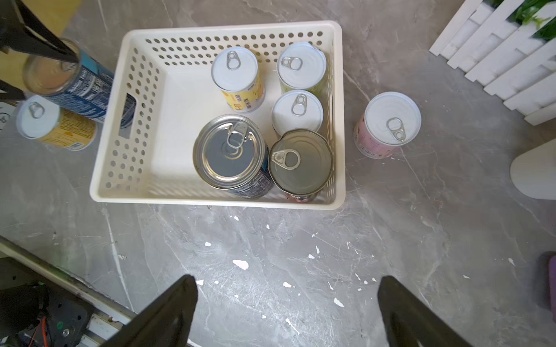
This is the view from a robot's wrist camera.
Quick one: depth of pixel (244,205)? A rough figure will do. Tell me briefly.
The distance between the lens and pixel (244,205) is 0.25 m.
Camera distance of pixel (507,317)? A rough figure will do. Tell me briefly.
By my estimate, pixel (507,317) is 0.27 m from the camera.
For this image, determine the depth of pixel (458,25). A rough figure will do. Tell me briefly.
The range from the camera to pixel (458,25) is 0.29 m.
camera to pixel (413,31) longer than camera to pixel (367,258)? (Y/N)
Y
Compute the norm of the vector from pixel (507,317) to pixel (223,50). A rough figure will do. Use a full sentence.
Taking depth into account, pixel (507,317) and pixel (223,50) are 0.55 m apart.
